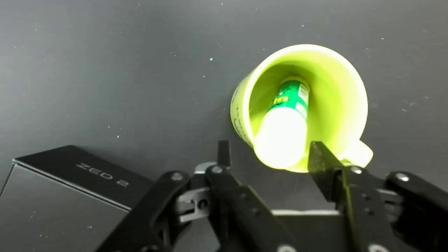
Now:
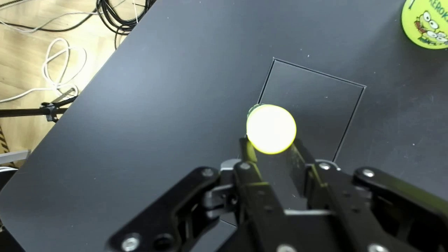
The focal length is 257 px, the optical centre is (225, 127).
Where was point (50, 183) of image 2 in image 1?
out of view
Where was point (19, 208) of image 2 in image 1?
out of view
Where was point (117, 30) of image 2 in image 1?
out of view
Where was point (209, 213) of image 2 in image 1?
on the gripper
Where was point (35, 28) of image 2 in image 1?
out of view
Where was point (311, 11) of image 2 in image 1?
[125, 80]
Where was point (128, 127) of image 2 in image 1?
out of view
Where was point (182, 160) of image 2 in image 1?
out of view
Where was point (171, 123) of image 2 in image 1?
out of view
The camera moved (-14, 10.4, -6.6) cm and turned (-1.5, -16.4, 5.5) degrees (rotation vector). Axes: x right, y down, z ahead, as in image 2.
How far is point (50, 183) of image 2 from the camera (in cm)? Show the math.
Same point in image 1: out of view, so can't triangulate
Depth by eye ≈ 44.4 cm
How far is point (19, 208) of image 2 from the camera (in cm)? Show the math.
Same point in image 1: out of view, so can't triangulate
Depth by eye ≈ 46.2 cm
